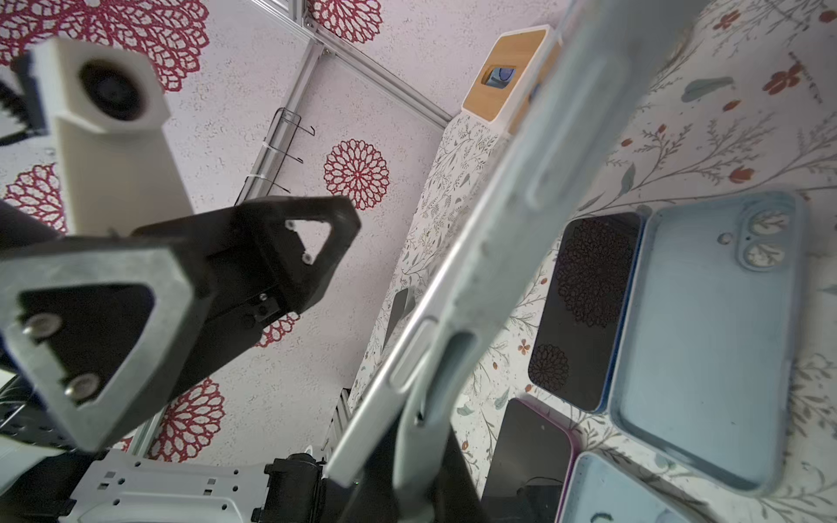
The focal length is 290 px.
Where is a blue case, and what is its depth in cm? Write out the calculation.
Location: (702, 380)
Endpoints: (691, 469), (721, 199)
Span in the image = √((721 − 691)² + (469 − 199)²) = 272 px
Physical span ≈ 15.3 cm
Distance = focal length × physical span / span in the image = 290 × 15.3 / 272 = 16.3 cm
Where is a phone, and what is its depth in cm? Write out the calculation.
Location: (576, 342)
Endpoints: (564, 400), (602, 216)
Span in the image = √((602 − 564)² + (400 − 216)²) = 188 px
Physical span ≈ 14.7 cm
Distance = focal length × physical span / span in the image = 290 × 14.7 / 188 = 22.7 cm
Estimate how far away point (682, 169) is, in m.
0.218
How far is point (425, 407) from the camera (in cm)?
6.2
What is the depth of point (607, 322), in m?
0.221
